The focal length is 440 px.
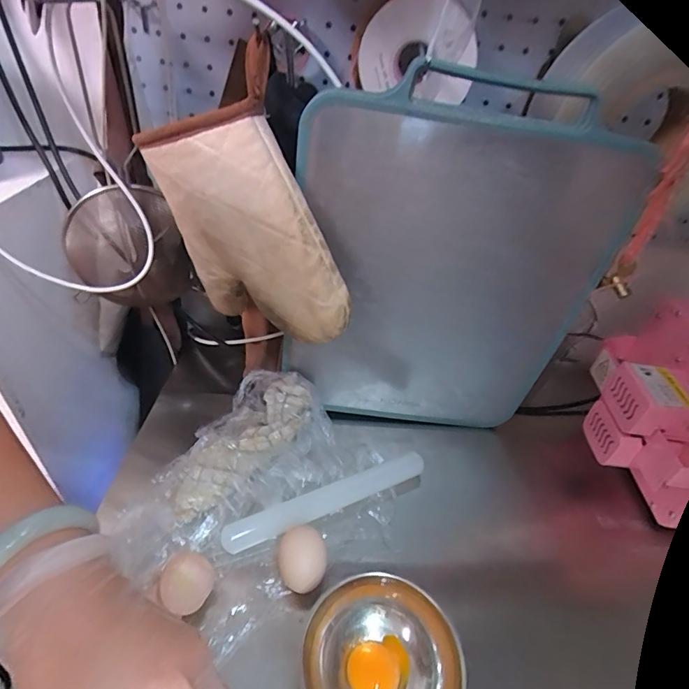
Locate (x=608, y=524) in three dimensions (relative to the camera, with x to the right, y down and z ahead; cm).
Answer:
(31.4, 21.4, 52.5)

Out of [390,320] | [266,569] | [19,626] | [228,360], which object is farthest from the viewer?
[228,360]

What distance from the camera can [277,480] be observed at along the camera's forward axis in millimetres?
450

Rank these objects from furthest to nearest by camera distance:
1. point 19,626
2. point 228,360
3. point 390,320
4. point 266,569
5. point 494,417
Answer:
point 228,360 > point 494,417 > point 390,320 > point 266,569 > point 19,626

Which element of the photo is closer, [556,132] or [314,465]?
[556,132]

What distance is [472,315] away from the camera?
447 millimetres

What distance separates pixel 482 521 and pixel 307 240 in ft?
1.782

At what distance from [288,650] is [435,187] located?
0.395 metres

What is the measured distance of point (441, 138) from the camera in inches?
12.96

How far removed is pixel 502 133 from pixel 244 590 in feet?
1.396

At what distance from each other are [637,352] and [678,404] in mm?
111

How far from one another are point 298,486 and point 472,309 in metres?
0.256

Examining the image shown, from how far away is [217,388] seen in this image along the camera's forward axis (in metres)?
0.636

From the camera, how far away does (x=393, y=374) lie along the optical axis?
1.670 feet

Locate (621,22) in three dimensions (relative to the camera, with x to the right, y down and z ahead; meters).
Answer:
(0.204, -0.238, 0.324)

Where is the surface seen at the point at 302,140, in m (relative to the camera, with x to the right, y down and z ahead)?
(-0.033, -0.158, 0.343)

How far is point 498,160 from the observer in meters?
0.335

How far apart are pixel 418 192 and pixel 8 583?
1.167 feet

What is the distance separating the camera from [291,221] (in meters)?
0.340

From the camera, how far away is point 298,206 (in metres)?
0.340

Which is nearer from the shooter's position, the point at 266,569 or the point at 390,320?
the point at 266,569

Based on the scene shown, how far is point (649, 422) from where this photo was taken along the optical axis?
0.429 m

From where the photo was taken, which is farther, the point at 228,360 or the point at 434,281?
the point at 228,360
